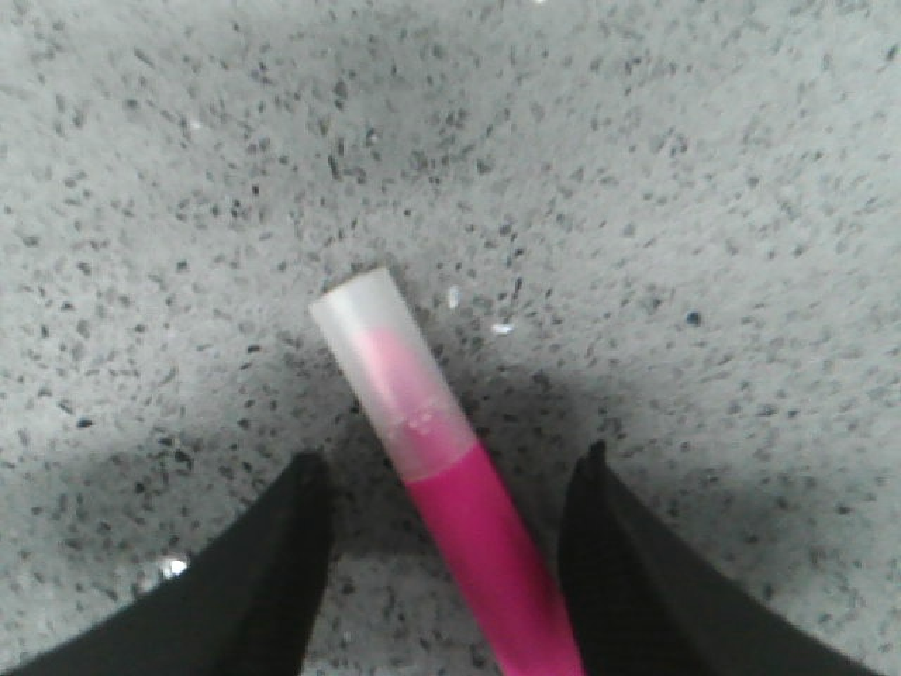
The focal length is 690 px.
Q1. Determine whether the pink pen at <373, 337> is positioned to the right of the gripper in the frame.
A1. no

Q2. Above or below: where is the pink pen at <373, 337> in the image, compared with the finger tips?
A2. above

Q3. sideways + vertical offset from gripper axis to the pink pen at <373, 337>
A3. 1.3 centimetres left / 2.6 centimetres up

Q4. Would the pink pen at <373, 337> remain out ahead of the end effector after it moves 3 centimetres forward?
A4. no

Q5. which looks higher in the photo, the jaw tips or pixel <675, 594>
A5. the jaw tips

